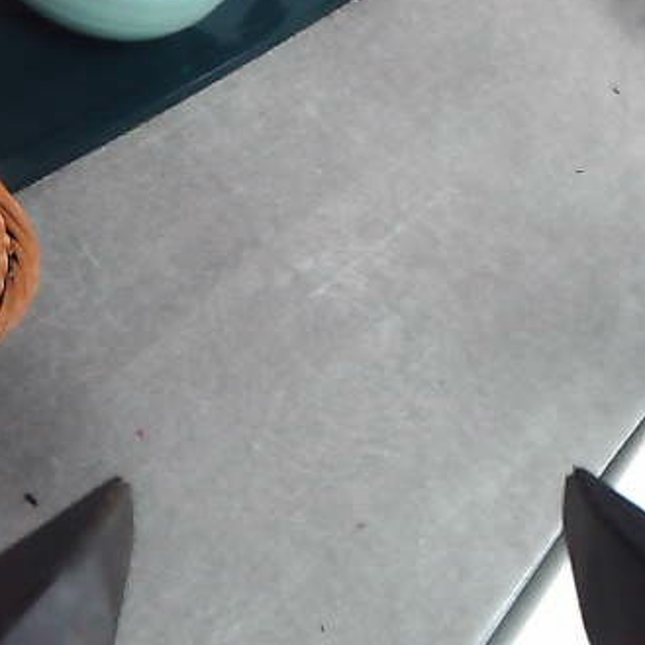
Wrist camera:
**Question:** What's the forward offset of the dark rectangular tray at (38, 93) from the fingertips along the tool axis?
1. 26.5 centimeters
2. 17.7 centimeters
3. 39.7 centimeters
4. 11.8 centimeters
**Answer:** 1. 26.5 centimeters

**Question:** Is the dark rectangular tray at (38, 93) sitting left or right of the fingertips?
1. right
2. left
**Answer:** 2. left

